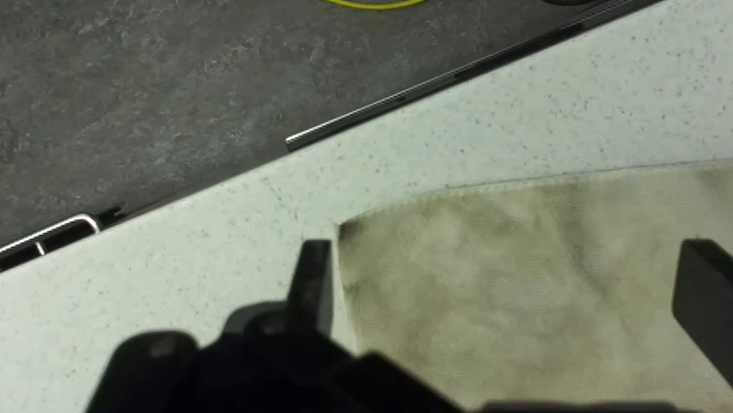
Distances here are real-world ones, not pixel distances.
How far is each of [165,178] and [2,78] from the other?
1.300 feet

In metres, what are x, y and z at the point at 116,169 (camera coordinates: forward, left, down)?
(1.311, 0.510, -0.076)

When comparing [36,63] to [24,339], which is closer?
[24,339]

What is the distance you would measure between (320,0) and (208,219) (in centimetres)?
91.0

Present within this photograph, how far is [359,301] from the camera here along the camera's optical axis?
1.136ft

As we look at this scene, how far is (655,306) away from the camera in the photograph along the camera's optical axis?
0.321 metres

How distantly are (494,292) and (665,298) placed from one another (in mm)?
85

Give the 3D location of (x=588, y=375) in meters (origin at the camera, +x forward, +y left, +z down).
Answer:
(0.335, -0.116, 0.088)

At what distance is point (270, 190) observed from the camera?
34.2 cm

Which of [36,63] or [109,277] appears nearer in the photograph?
[109,277]

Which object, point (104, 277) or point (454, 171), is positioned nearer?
point (454, 171)

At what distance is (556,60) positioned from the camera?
30.3 cm

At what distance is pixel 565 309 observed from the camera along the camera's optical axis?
33.0 centimetres

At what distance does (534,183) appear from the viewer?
12.41 inches

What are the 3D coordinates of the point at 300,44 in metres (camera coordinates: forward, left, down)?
(1.195, 0.126, -0.306)

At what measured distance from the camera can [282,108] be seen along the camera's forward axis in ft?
4.017

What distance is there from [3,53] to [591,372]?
1.348 meters

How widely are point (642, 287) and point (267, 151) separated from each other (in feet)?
3.267

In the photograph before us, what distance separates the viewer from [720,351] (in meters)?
0.139

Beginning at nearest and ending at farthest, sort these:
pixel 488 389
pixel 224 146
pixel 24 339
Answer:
pixel 488 389, pixel 24 339, pixel 224 146

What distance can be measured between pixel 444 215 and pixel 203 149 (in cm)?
101.5

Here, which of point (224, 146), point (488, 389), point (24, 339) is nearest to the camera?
point (488, 389)

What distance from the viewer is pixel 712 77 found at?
0.959 feet
